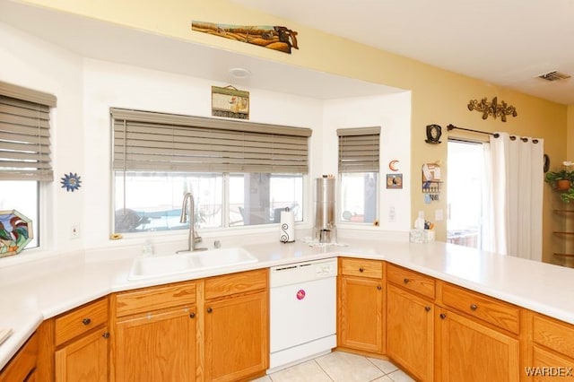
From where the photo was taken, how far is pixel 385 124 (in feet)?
8.53

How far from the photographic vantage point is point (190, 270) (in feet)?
5.37

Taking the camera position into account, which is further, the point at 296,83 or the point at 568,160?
the point at 568,160

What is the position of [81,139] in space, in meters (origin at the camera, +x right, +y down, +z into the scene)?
(-1.44, -0.36, 1.85)

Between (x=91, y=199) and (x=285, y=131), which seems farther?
(x=285, y=131)

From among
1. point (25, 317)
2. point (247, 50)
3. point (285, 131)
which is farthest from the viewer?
point (285, 131)

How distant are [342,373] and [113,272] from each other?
1.76 metres

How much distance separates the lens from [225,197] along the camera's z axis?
94.7 inches

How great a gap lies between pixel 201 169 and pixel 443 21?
2.15 metres

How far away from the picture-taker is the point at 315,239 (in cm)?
252

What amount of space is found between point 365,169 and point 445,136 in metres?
0.91

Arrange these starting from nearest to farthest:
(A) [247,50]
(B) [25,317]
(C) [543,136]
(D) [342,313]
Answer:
(B) [25,317], (A) [247,50], (D) [342,313], (C) [543,136]

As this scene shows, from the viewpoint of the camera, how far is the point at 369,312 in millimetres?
2090

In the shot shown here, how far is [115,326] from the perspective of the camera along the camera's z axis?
1.46 meters

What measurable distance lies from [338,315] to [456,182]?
206cm

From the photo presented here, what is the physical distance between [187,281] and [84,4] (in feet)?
5.36

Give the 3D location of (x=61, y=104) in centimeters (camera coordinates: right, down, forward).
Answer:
(-148, -57, 172)

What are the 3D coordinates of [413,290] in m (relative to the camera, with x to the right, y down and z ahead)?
(0.88, 0.69, 1.84)

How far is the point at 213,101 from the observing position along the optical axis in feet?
7.34

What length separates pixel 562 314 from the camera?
1125 millimetres

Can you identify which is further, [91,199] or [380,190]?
[380,190]

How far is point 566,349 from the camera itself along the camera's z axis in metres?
1.14

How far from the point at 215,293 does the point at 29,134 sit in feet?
4.88
